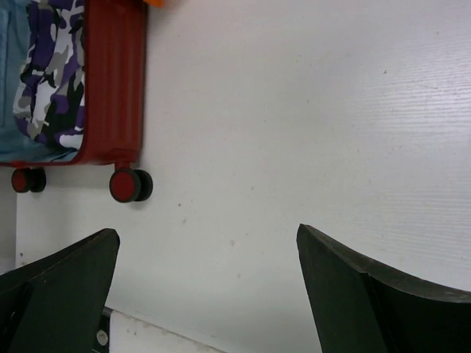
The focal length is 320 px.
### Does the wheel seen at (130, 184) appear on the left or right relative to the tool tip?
left

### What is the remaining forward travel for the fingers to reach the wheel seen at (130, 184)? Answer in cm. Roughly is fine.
about 24 cm

